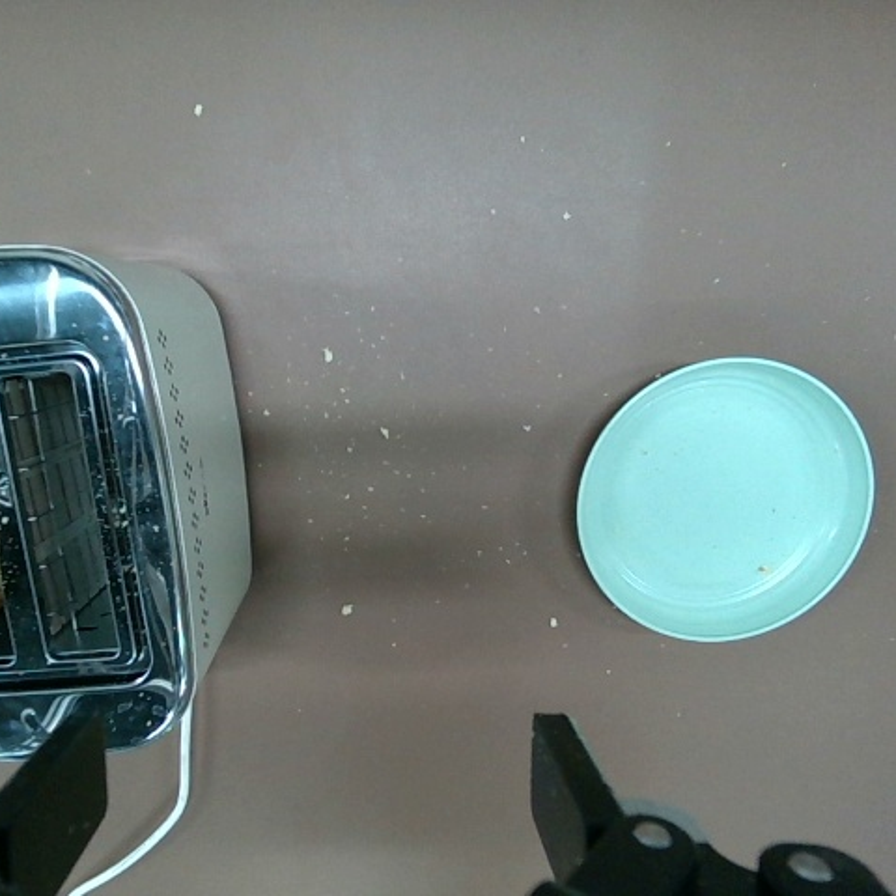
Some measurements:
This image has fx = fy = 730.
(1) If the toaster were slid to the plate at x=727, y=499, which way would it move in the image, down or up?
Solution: down
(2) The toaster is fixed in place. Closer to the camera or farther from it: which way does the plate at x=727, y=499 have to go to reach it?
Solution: closer
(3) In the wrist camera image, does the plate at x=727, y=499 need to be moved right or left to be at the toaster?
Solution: left
